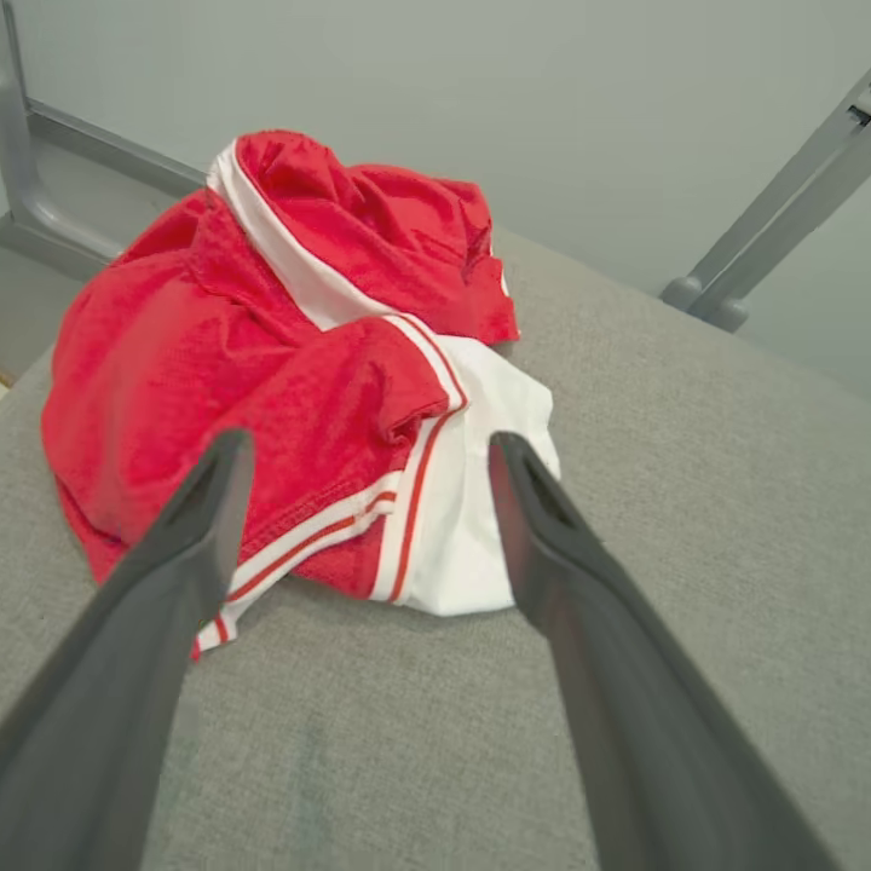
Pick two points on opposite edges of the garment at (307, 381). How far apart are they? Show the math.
True size ≈ 20.2 cm
Edges: (41, 422), (496, 352)
Size in pixels = √((496 − 41)² + (422 − 352)²) = 460 px
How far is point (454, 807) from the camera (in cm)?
22.9
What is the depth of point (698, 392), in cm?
39.6
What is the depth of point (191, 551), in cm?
7.9
